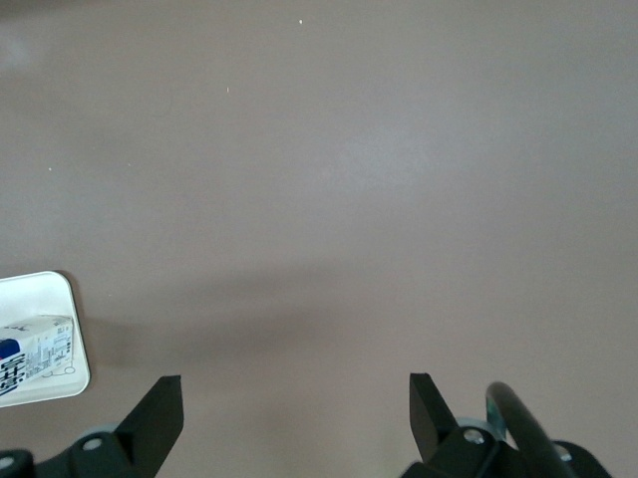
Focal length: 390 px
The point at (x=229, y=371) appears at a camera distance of 653 mm.
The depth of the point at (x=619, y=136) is 598 mm.
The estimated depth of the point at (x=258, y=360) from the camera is 650 mm.
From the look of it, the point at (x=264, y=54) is 604 mm from the camera.
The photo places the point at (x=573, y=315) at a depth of 626 mm.
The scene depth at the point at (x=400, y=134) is 609 mm.
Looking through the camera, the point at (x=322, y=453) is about 662 mm away.
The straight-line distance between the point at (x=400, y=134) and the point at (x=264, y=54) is 248 mm.
